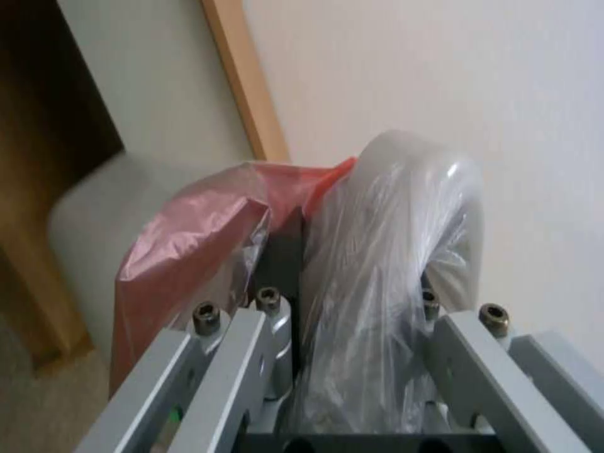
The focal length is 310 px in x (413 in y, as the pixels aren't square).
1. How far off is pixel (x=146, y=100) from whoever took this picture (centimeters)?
approx. 35.1 cm
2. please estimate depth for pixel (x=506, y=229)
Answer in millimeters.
approx. 755 mm
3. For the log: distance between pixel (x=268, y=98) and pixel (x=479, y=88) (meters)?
approx. 0.474 m
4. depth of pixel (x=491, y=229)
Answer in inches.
approx. 29.9 in
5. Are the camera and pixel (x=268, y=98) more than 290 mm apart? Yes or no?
yes
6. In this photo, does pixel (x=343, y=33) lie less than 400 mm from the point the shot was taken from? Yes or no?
no
